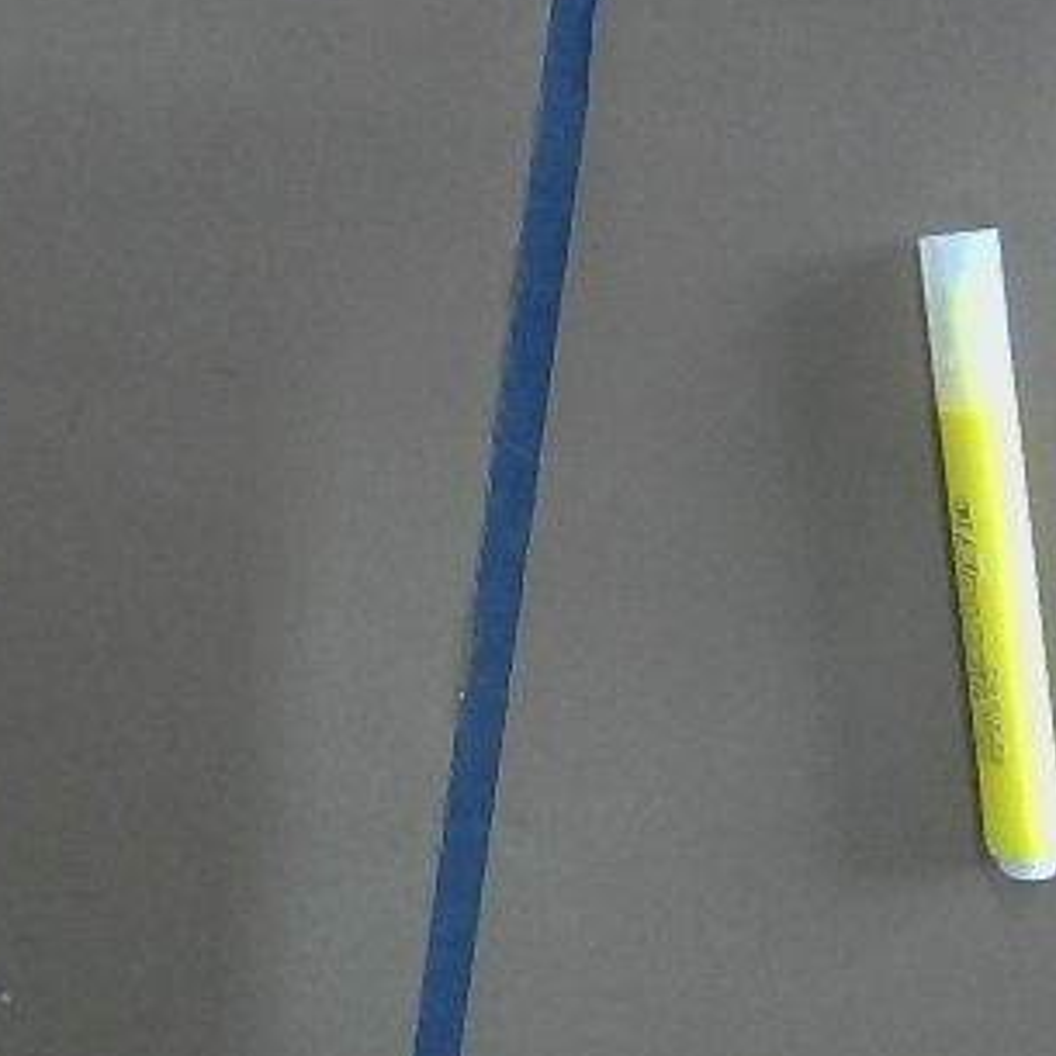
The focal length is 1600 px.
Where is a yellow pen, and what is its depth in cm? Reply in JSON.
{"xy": [960, 264], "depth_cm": 32.5}
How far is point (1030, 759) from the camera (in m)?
0.328
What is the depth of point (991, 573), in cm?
32.6
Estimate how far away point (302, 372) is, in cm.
33.5
